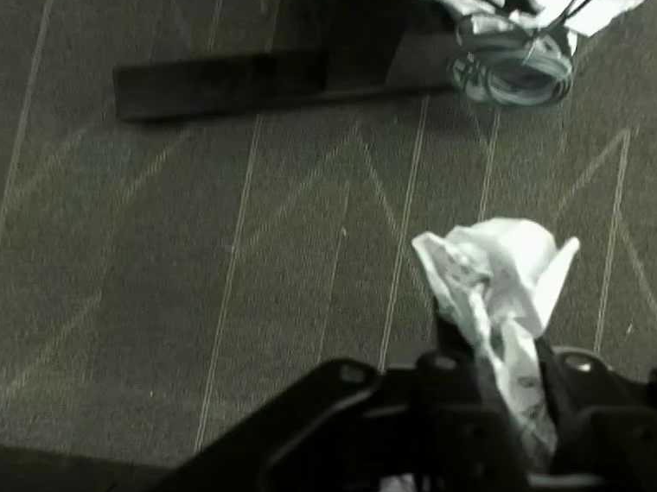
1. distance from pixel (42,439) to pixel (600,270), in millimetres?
812mm
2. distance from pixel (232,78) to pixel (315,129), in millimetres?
136mm
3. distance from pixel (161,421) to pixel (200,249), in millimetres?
237mm
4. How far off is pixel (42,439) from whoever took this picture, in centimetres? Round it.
85cm
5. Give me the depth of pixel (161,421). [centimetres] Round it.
86cm
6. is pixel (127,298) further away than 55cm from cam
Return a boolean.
true
